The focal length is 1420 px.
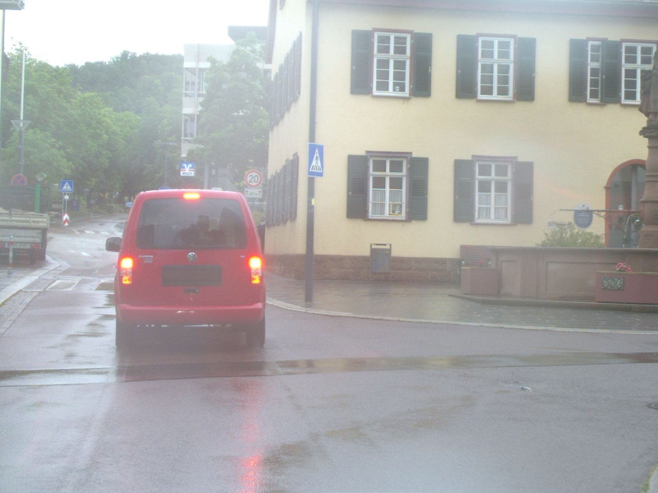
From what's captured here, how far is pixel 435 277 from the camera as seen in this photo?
3483 cm

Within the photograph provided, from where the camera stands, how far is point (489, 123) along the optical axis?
35.1 meters

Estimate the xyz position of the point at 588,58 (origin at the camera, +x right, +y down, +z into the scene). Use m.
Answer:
(6.50, -4.68, 35.35)

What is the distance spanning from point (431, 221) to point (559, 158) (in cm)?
360

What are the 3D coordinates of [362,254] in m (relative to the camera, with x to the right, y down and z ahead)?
(0.83, 0.19, 34.70)

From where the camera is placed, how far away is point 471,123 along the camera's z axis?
115 feet

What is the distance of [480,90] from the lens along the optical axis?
35.0 m

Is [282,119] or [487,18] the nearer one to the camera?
[487,18]

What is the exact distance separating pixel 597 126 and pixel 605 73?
575 cm

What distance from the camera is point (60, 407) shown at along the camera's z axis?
448 inches

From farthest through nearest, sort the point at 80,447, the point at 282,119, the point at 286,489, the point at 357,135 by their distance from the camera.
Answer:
the point at 282,119 → the point at 357,135 → the point at 80,447 → the point at 286,489

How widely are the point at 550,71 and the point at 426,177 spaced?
4.12 meters

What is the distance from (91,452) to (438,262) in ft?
85.1

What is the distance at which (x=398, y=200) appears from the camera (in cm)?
3495

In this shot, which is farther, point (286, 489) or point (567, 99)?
point (567, 99)

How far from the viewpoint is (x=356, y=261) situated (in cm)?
3468

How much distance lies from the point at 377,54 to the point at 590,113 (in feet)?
18.2

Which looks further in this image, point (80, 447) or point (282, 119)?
point (282, 119)

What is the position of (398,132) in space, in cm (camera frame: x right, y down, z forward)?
(172, -281, 3490)

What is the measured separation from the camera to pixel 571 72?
35.4 meters

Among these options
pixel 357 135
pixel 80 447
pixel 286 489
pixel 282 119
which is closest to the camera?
pixel 286 489

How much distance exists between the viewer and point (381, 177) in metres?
34.8

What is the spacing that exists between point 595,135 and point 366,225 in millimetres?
6221
